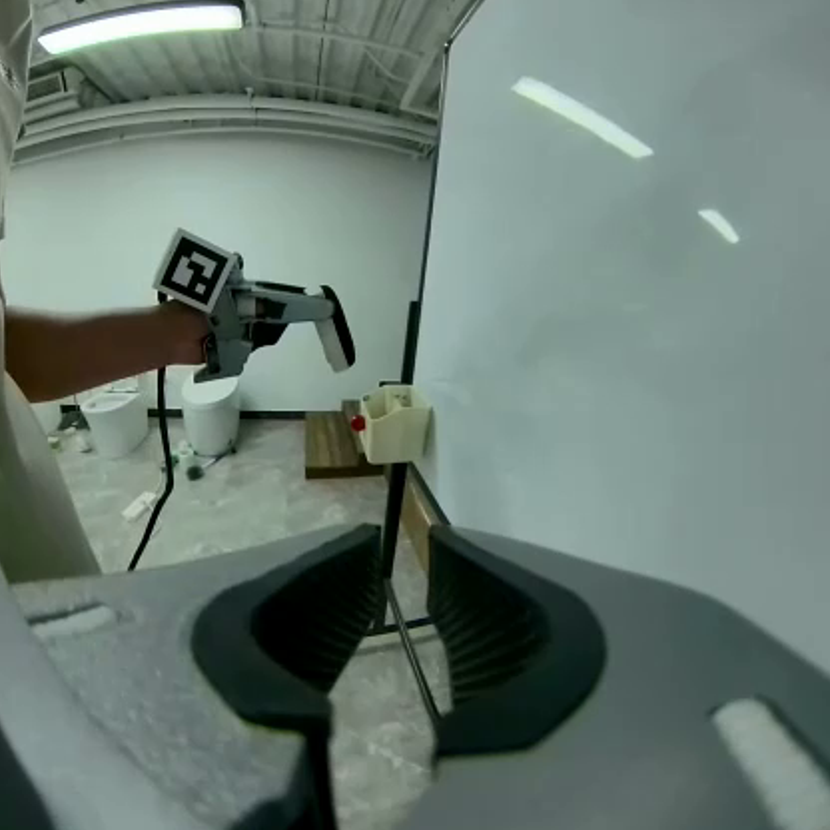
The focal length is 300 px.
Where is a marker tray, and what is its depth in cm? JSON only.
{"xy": [396, 427], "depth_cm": 48.6}
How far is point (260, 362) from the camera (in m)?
2.504
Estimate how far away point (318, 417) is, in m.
2.601
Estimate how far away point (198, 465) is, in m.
1.696
